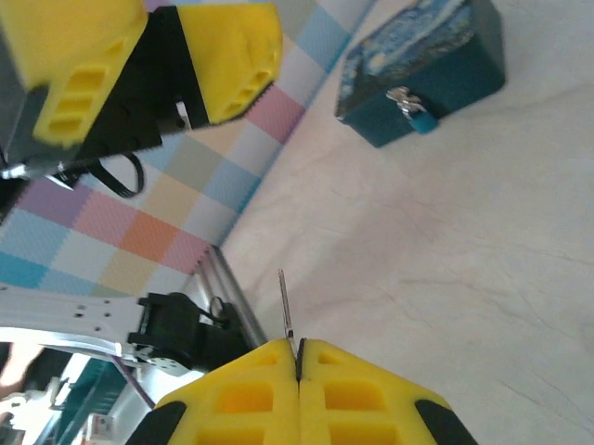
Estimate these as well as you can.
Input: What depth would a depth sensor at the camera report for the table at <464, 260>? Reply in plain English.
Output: About 0.316 m.
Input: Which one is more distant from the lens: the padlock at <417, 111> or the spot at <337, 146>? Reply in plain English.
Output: The spot at <337, 146> is further away.
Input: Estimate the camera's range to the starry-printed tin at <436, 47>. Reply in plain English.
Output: It's 0.353 m away.
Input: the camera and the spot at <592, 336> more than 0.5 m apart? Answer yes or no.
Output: No.
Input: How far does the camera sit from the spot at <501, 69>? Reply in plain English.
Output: About 0.358 m from the camera.
